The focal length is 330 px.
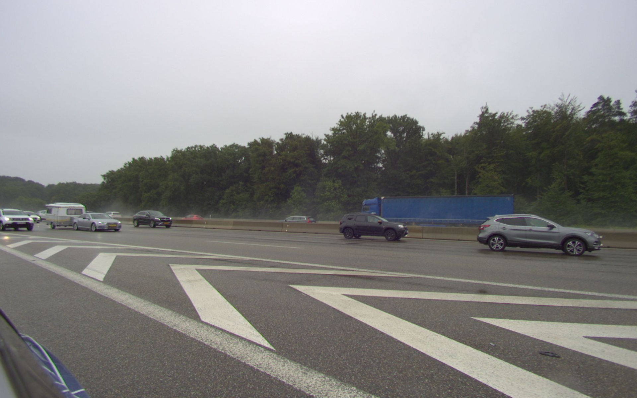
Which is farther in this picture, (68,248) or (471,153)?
(471,153)

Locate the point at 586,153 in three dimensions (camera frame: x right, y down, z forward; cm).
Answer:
(6470, -1029, 7857)

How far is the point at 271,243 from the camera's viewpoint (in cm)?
1635

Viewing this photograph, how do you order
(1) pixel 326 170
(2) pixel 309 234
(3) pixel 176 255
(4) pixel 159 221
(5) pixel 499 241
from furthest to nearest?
(1) pixel 326 170 → (4) pixel 159 221 → (2) pixel 309 234 → (5) pixel 499 241 → (3) pixel 176 255

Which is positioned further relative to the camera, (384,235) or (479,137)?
(479,137)

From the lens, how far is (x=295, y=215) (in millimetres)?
75862

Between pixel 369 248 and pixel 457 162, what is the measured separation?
70.1 metres

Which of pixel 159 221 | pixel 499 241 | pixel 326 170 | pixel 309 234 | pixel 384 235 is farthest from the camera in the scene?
pixel 326 170

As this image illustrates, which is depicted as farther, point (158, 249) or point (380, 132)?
point (380, 132)

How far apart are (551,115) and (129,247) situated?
8501cm

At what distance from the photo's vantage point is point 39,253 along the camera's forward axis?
11313 mm

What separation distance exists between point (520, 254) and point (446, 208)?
2367cm

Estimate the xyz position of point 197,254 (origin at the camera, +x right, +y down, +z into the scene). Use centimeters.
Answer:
(-379, 181, 1083)

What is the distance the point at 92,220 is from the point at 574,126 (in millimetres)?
85204

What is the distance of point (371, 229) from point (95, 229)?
66.4ft

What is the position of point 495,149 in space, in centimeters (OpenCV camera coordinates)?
(4270, -1105, 7769)

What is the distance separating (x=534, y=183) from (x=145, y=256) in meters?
84.6

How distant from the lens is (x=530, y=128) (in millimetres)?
74526

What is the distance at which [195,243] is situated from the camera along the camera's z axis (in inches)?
617

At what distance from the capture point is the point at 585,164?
69102 mm

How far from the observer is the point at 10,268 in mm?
8367

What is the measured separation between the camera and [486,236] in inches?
571

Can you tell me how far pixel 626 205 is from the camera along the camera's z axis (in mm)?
50524
